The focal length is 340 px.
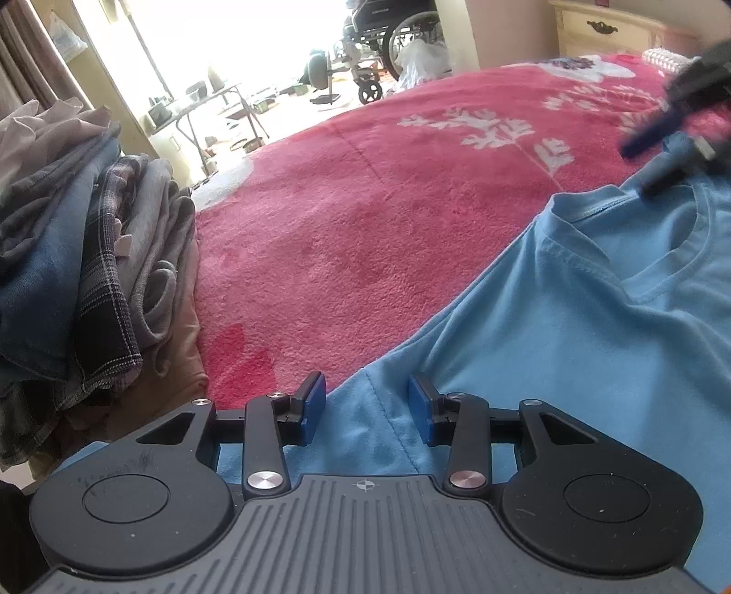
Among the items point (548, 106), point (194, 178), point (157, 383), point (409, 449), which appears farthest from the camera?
point (194, 178)

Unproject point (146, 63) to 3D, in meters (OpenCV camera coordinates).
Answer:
(-1.340, -1.445, 1.373)

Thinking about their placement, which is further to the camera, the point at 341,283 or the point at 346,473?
the point at 341,283

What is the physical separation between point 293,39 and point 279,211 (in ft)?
8.732

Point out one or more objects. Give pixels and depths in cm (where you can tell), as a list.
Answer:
- wheelchair [392, 41]: 138.4 cm
- cream nightstand [607, 27]
- small folding table [196, 104]: 128.8 cm
- light blue T-shirt [570, 343]: 13.7 cm
- red blanket [365, 205]: 25.0 cm

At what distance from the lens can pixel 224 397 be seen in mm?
183

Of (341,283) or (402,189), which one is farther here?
(402,189)

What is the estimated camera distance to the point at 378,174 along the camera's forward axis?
0.900 feet

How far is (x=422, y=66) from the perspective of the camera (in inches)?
52.93

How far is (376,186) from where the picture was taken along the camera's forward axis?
0.264 metres

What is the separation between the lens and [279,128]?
1.971 meters

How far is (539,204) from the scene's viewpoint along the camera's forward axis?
208 mm

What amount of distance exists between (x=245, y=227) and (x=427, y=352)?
0.658 ft

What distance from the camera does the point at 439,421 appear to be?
0.099 m

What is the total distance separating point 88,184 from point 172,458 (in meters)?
0.190

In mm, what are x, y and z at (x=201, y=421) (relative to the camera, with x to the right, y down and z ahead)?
(-45, 32, 81)

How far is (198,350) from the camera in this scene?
0.206m

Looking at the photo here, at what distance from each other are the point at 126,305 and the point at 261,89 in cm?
288.1
